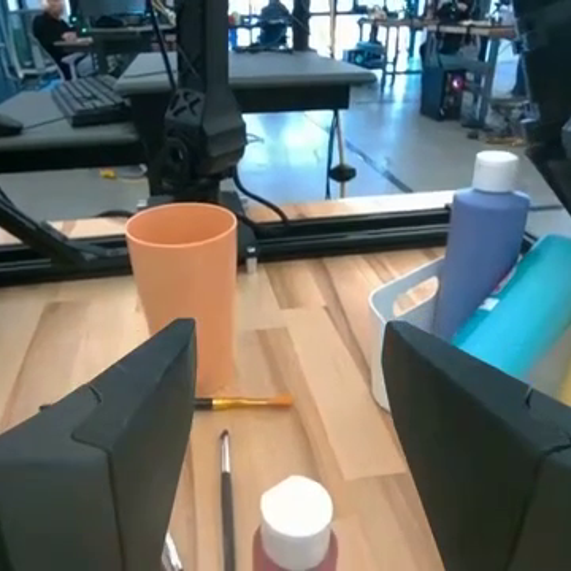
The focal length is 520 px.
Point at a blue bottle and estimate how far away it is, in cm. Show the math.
Pixel: (487, 238)
Edge pixels: (448, 240), (518, 254)
Size in the image = sqrt((518 - 448)^2 + (254 - 240)^2) = 71 px
Physical size: about 4.7 cm
Distance from the camera = focal length * physical size / size in the image = 520 * 4.7 / 71 = 34.4 cm
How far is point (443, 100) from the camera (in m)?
4.788
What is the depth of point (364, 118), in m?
5.056
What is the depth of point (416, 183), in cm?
340.6
